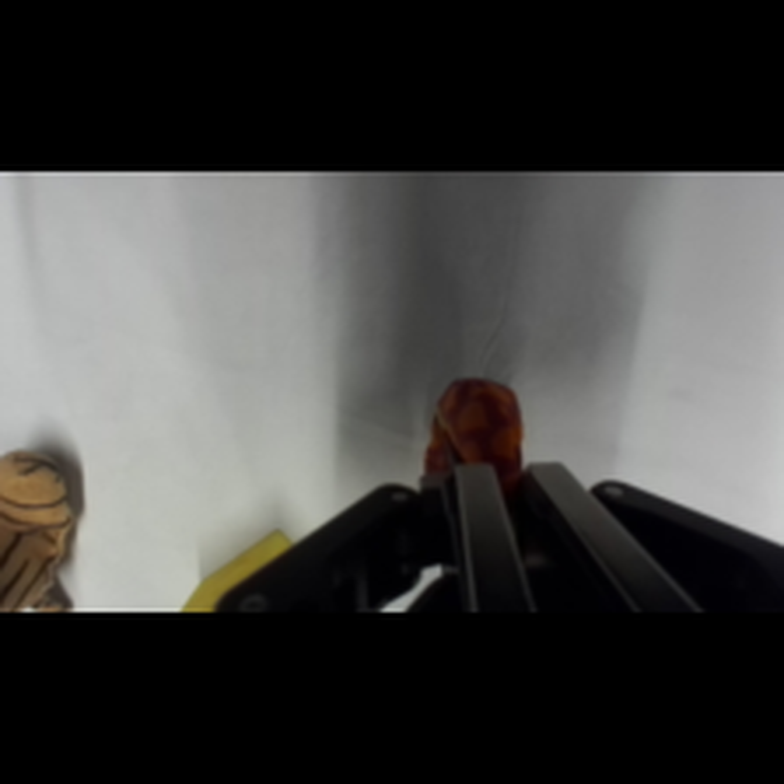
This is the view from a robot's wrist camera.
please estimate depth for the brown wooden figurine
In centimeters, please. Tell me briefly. Approximately 19.8 cm.
